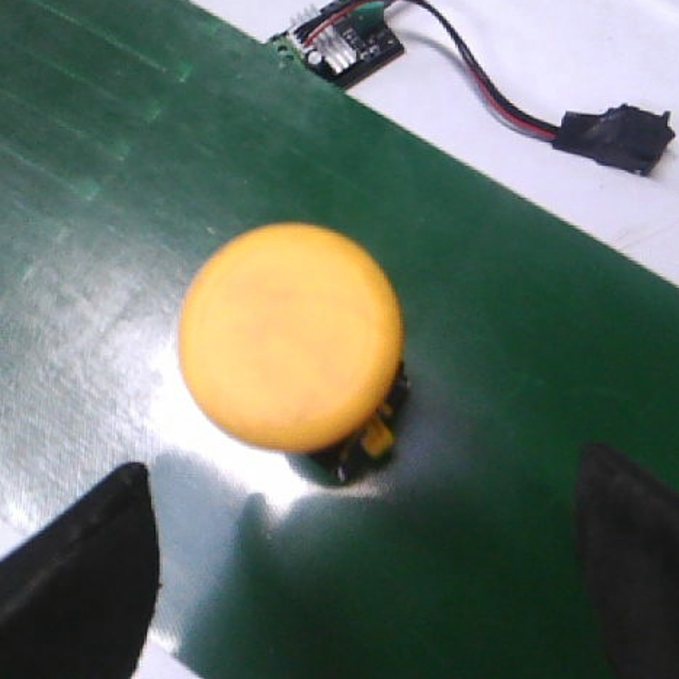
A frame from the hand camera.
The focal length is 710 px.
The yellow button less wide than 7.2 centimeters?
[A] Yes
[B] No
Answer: A
